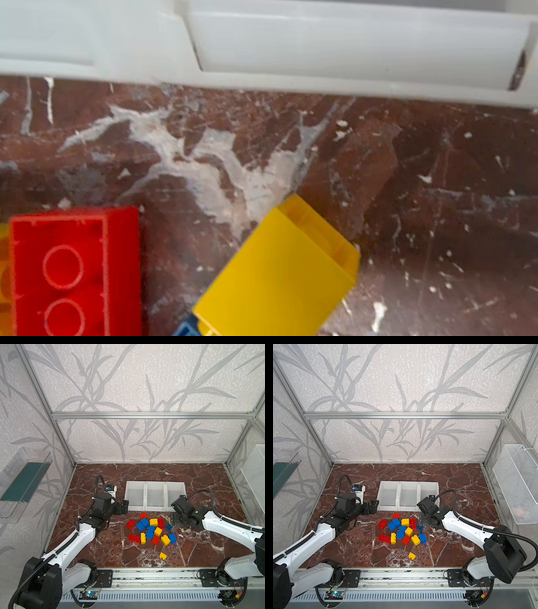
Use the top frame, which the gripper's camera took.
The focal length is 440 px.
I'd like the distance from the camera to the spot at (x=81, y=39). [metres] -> 0.137
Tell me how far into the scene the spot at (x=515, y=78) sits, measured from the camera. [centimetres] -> 11.1
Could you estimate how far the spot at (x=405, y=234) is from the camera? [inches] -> 6.1
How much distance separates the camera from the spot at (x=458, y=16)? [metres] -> 0.104
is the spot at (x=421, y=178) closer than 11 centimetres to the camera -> No.
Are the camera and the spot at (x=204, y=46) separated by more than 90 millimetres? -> Yes.
